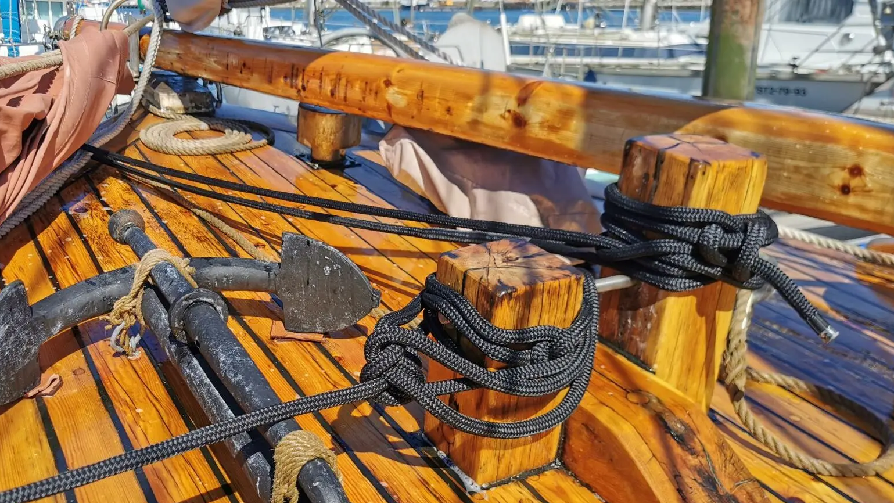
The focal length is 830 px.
Compute the depth of the rope loop at (x=496, y=344) in camera coordinates.

Approx. 761 mm

Can u tell how long the rope loop at (x=496, y=344) is

Approx. 213 mm

